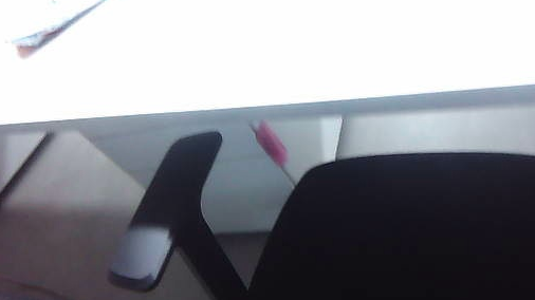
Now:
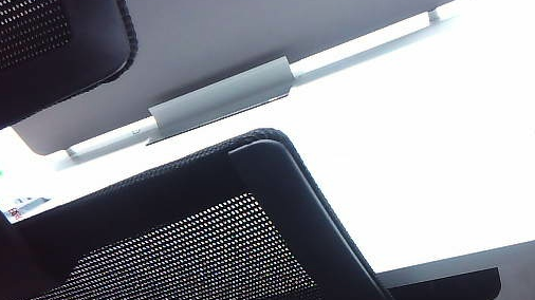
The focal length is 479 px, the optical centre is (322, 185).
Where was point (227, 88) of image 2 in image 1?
out of view
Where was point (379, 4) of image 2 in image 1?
out of view
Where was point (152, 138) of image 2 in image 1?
out of view
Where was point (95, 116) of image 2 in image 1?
out of view
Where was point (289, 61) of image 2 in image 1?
out of view
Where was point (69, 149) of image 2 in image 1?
out of view
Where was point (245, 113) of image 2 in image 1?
out of view
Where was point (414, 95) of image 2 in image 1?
out of view
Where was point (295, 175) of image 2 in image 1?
out of view
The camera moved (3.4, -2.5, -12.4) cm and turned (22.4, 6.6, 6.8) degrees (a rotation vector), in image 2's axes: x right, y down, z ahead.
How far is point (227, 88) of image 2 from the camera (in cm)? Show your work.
Same point in image 1: out of view, so can't triangulate
Depth by eye ≈ 110.3 cm
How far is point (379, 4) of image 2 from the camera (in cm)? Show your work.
Same point in image 1: out of view, so can't triangulate
Depth by eye ≈ 100.0 cm
